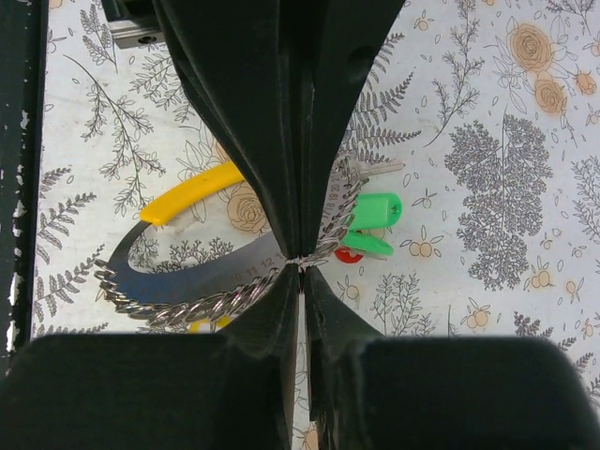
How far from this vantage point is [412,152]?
9.79 inches

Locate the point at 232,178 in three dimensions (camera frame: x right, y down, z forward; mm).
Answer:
(-41, -29, 212)

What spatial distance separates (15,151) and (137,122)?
0.064 m

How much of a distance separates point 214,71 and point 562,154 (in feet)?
0.976

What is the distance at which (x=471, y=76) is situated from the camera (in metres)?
0.267

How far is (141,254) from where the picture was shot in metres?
0.205

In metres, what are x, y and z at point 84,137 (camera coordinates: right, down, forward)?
(-0.123, -0.052, 0.205)

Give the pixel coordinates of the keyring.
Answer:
[188,287]

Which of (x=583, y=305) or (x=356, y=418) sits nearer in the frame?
(x=356, y=418)

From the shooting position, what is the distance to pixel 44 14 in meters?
0.209

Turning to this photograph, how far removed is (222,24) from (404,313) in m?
0.207

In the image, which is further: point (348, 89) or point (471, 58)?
point (471, 58)

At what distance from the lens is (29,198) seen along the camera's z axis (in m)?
0.196

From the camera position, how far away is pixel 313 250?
139mm

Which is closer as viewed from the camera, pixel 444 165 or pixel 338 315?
pixel 338 315

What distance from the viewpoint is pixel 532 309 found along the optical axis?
255mm

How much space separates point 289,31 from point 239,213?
15.0 cm

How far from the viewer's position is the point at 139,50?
0.713 ft
